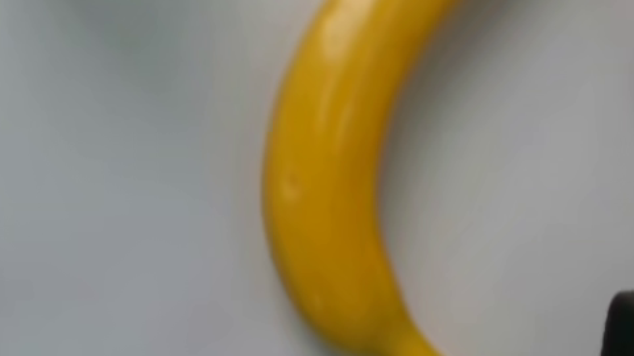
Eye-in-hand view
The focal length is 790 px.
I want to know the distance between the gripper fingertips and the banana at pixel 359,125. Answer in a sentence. It's 11.9 centimeters.
